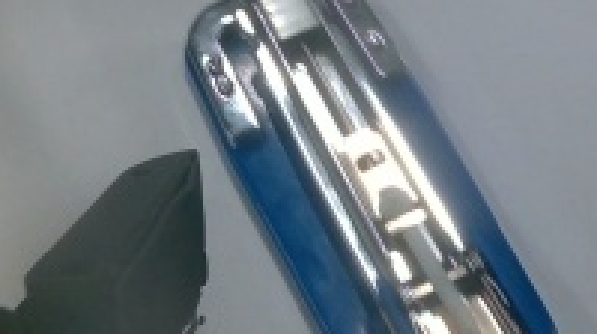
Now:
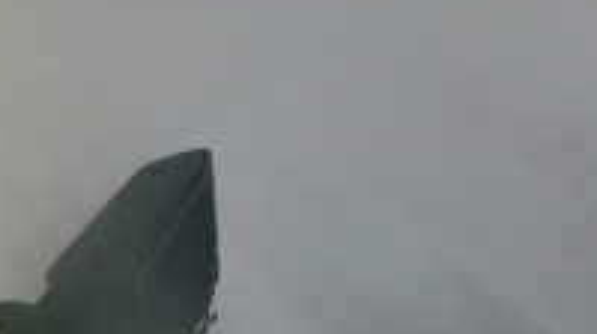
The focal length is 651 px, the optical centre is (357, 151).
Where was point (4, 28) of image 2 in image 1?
out of view
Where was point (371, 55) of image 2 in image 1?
out of view
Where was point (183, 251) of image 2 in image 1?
on the gripper
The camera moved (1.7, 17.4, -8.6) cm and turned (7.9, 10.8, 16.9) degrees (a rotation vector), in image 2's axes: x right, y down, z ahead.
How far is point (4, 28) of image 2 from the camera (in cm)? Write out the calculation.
Same point in image 1: out of view, so can't triangulate
Depth ≈ 18.6 cm
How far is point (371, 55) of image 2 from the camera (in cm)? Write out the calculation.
Same point in image 1: out of view, so can't triangulate
Depth ≈ 17.7 cm
